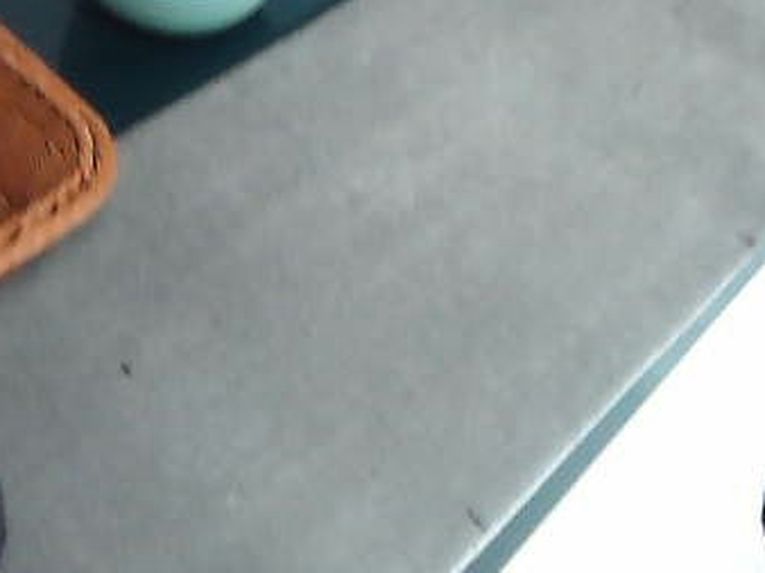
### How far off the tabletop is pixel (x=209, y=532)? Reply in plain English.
It's 0.0 cm up.

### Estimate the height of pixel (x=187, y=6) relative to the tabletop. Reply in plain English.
It's 3.7 cm up.

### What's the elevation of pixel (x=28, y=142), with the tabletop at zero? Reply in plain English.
Its height is 4.2 cm.

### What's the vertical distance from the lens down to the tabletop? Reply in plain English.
The camera is at 40.3 cm.

